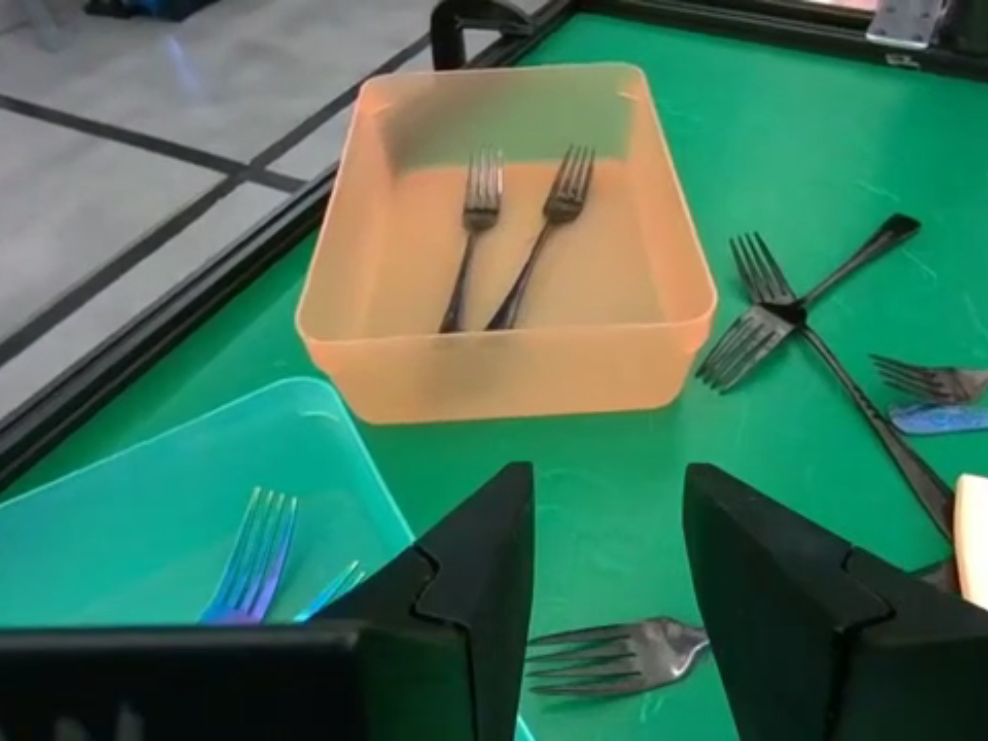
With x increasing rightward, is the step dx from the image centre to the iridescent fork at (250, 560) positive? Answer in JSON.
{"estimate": "no"}
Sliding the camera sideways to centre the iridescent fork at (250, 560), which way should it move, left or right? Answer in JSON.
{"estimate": "left"}
